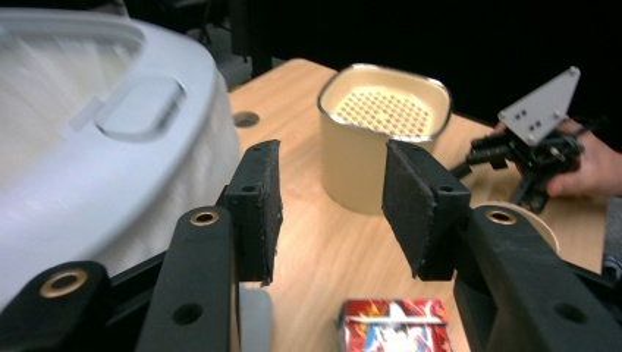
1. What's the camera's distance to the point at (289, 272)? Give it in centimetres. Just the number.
34.5
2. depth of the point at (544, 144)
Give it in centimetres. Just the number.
32.9
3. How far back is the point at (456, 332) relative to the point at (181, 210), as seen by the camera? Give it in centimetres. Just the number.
18.8
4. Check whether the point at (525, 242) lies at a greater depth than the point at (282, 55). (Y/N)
N
